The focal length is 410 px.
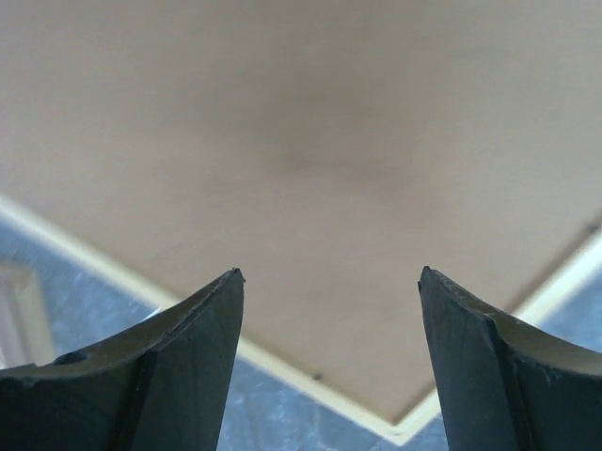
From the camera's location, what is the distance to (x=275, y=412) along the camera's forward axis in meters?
0.33

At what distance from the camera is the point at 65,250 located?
1.035 feet

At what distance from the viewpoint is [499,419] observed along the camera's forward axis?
76 mm

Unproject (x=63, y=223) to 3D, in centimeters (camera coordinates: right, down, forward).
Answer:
(-16.9, -0.2, 30.6)

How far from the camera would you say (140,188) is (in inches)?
10.96

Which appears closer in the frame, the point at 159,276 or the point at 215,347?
the point at 215,347

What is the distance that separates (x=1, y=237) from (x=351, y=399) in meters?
0.29

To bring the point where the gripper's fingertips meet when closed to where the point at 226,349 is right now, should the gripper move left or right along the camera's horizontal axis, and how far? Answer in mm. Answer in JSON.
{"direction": "left", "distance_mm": 35}

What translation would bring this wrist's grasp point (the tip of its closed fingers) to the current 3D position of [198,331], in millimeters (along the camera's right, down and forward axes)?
(-37, 7, -46)

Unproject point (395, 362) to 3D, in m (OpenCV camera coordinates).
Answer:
(0.067, 0.097, 0.284)

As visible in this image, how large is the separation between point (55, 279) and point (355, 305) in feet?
0.77

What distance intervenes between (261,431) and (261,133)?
0.25m

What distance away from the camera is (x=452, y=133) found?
0.21 meters

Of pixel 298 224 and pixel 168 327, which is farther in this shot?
pixel 298 224

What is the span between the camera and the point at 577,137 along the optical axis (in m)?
0.20

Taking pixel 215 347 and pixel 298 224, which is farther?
pixel 298 224

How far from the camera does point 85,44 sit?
0.811 ft

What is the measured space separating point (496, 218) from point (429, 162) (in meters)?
0.05

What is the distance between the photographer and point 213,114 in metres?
0.24

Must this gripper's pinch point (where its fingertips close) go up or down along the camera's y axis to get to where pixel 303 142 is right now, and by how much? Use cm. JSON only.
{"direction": "up", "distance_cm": 6.7}

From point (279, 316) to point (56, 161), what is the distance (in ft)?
0.60

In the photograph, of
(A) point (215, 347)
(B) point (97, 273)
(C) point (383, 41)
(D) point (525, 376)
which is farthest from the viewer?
(B) point (97, 273)

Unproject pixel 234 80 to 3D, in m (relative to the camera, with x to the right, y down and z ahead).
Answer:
(-0.037, -0.082, 0.234)

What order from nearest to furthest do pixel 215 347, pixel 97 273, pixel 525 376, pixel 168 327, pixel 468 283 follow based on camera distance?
pixel 525 376 < pixel 168 327 < pixel 215 347 < pixel 468 283 < pixel 97 273

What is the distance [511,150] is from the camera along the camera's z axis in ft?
0.69

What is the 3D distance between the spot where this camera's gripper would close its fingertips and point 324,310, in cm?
13.8

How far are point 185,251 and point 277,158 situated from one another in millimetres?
98
